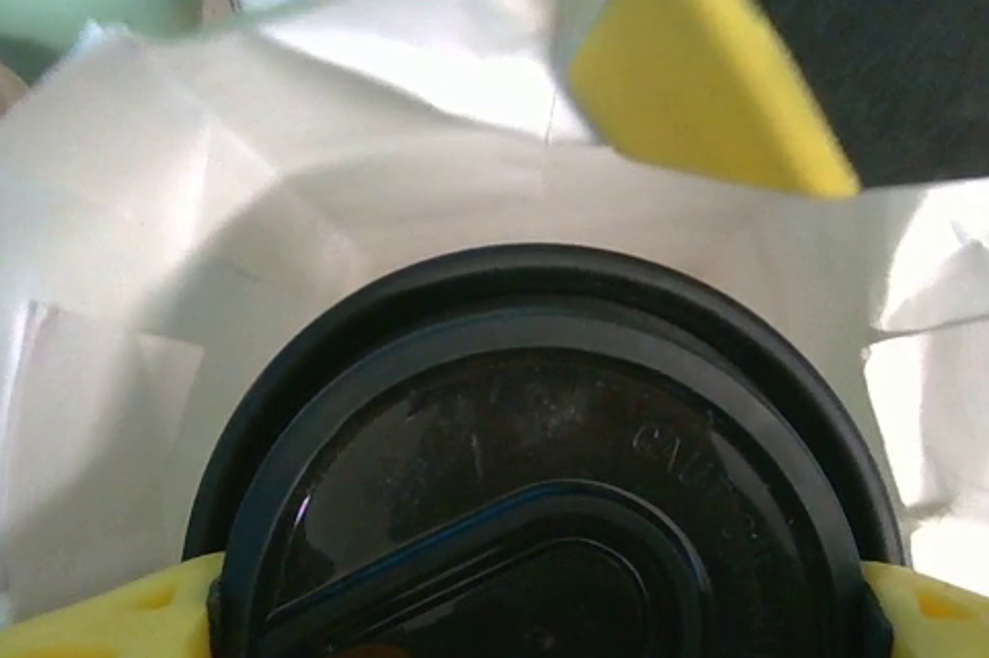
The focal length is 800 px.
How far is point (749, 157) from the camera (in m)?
0.09
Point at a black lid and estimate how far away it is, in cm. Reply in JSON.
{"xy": [545, 513], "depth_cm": 8.3}
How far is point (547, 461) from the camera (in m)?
0.09
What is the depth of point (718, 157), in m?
0.09
